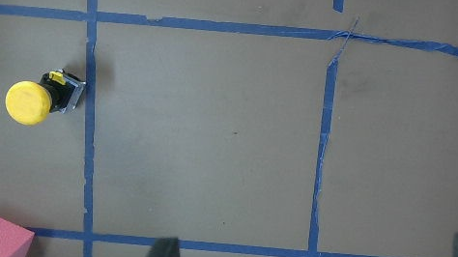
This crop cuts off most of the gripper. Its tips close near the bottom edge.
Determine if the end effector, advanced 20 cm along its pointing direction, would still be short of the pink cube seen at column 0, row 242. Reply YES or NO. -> YES
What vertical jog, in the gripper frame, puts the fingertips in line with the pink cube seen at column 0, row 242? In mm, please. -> Down by 132 mm
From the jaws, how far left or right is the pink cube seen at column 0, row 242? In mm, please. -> Left by 297 mm
